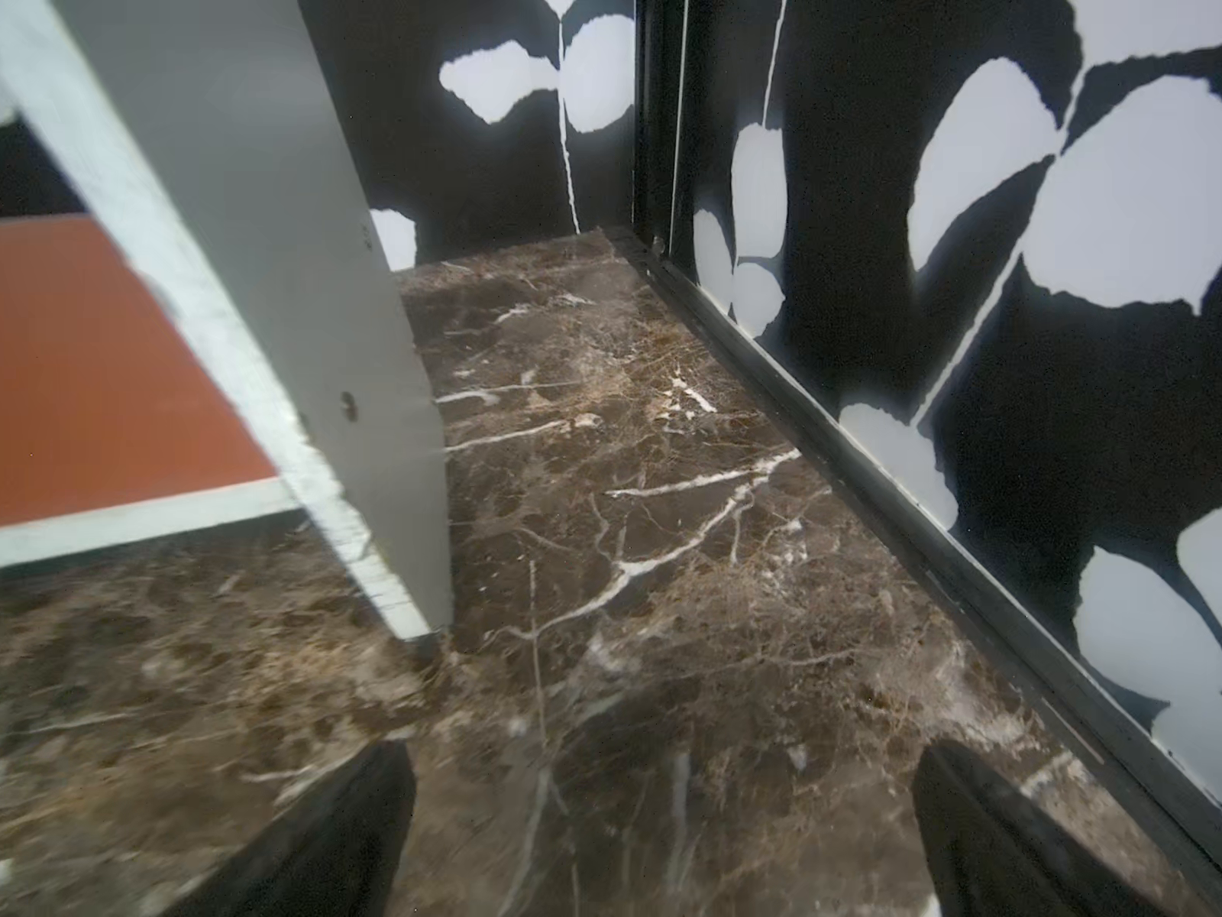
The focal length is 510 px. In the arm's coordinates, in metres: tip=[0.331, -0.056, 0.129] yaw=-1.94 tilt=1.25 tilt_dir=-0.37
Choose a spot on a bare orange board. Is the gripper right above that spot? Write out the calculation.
Bare orange board: pixel (80, 415)
Spot straight below the gripper: (662, 883)
Error right in the picture ≈ -0.149 m
Error up in the picture ≈ 0.070 m
Picture right, in the arm's axes = (cos(yaw), sin(yaw)) = (cos(-1.94), sin(-1.94)) = (-0.361, -0.933)
Picture up, in the arm's axes = (-sin(yaw), cos(yaw)) = (0.933, -0.361)
Move = error right × picture right + error up × picture up = -0.149 × (-0.361, -0.933) + 0.070 × (0.933, -0.361) = (0.119, 0.114) m
New position = tip + move = (0.331, -0.056) + (0.119, 0.114) = (0.450, 0.058) m
Length of the move = √(0.119² + 0.114²) = 0.165 m
Lined up (within 0.02 m)? 0.165 ≥ 0.02, so no
